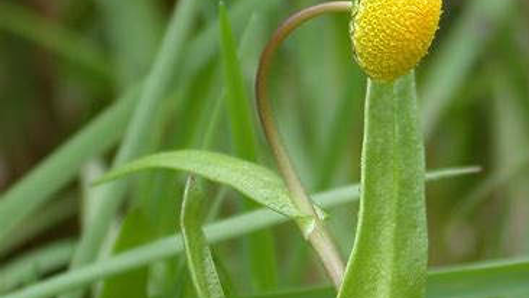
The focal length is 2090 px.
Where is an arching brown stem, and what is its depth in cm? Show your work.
Pixel: (279, 148)
Opposite edges: (285, 20), (337, 287)
Apparent size = √((337 - 285)² + (287 - 20)²) = 272 px
Actual size ≈ 2.2 cm
Distance from the camera = focal length · actual size / apparent size = 2090 · 2.2 / 272 = 16.9 cm
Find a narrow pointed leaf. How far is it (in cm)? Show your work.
Pixel: (218, 174)
Opposite edges: (112, 169), (286, 190)
Apparent size = √((286 - 112)² + (190 - 169)²) = 175 px
Actual size ≈ 1.4 cm
Distance from the camera = focal length · actual size / apparent size = 2090 · 1.4 / 175 = 16.7 cm
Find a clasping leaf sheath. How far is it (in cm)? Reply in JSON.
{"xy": [386, 175], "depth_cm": 16.6}
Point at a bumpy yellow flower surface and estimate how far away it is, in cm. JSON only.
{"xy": [395, 15], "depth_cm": 15.8}
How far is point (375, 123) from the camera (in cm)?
16.7
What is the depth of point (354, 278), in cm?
16.1
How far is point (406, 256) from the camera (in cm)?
16.3
